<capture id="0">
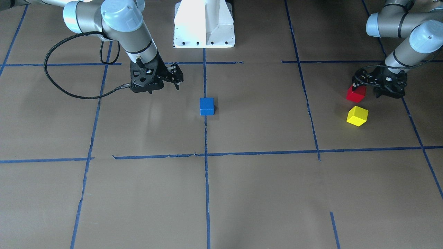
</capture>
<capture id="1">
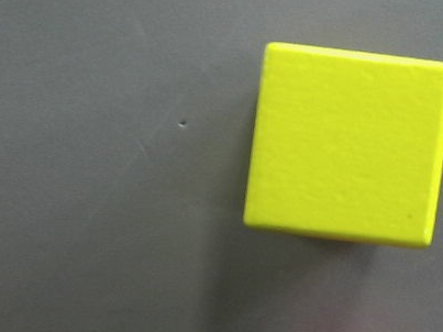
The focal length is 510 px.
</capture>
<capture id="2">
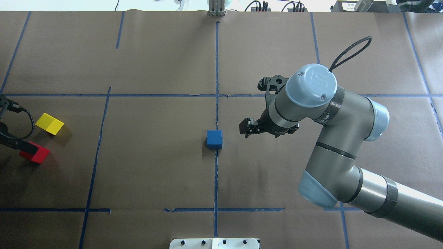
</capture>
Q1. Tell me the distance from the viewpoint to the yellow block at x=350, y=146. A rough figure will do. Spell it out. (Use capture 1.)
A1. thirteen centimetres

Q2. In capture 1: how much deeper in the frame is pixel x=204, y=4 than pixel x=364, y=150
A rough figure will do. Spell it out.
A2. five centimetres

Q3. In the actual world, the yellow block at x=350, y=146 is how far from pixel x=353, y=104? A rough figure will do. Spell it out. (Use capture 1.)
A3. one centimetre

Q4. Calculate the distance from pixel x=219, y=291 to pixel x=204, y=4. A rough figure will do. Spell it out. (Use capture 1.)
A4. ten centimetres

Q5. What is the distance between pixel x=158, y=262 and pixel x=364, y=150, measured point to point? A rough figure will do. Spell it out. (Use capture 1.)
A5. nine centimetres

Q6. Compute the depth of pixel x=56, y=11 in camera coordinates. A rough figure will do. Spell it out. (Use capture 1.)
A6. nineteen centimetres

